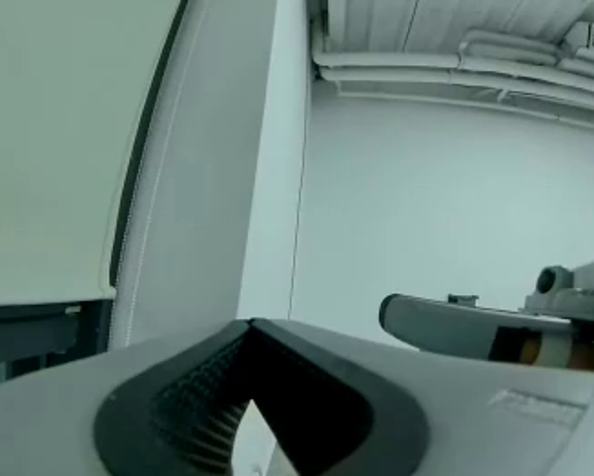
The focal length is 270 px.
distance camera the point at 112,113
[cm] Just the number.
33.4

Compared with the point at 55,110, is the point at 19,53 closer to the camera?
Yep

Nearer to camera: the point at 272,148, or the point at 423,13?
point at 272,148

